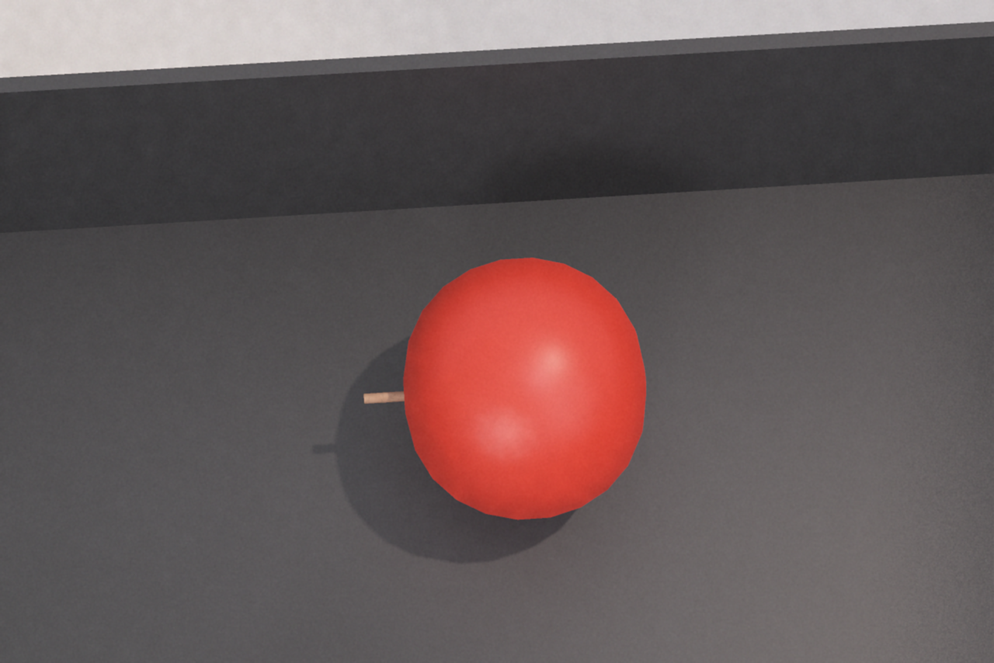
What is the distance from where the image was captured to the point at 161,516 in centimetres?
41.2

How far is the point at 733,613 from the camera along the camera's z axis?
0.402 metres

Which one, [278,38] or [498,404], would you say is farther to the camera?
[278,38]

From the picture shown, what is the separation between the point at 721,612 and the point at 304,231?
6.24 inches

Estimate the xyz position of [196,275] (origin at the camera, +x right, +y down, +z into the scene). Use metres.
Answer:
(-0.085, -0.016, 0.441)

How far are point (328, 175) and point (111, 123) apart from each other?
0.062 metres

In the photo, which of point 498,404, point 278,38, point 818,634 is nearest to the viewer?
point 498,404

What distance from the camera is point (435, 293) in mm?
439

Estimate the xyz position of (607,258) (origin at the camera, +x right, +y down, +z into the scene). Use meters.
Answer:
(0.032, -0.021, 0.444)

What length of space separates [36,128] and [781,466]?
214mm

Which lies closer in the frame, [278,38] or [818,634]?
[818,634]

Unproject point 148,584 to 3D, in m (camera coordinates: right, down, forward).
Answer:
(-0.091, 0.066, 0.405)

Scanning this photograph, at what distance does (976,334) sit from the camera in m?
0.435

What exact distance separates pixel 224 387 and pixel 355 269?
1.98 inches

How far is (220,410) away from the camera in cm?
42.4

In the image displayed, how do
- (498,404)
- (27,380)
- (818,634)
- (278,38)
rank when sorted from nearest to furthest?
(498,404), (818,634), (27,380), (278,38)

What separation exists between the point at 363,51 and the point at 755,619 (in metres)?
1.235

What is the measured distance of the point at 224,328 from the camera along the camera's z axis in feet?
1.424

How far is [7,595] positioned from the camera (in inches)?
15.88

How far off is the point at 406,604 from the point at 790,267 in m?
0.145

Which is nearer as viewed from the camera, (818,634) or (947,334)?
(818,634)

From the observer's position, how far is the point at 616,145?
0.425 metres

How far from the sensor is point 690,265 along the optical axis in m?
0.443
